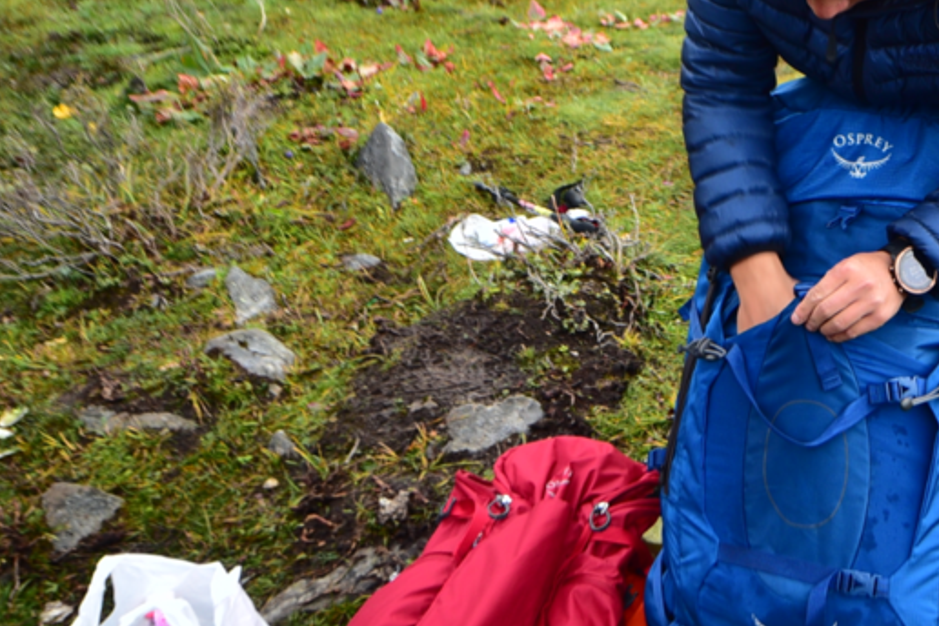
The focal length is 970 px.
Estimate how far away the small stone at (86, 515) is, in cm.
339.8
